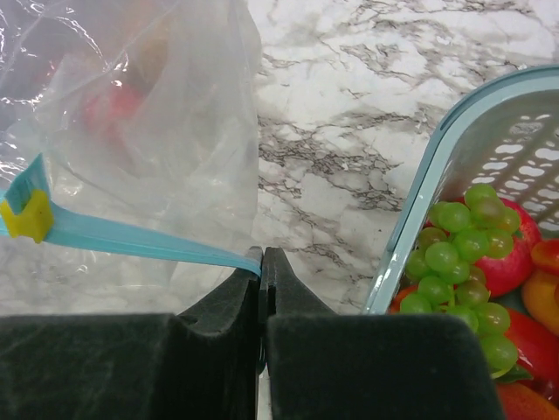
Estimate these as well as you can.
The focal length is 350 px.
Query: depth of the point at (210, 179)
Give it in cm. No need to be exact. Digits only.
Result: 40
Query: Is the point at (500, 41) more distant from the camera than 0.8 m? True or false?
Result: false
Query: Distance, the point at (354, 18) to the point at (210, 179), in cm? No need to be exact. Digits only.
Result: 26
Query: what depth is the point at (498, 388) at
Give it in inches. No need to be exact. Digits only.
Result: 8
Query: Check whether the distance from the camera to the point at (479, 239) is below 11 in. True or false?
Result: true
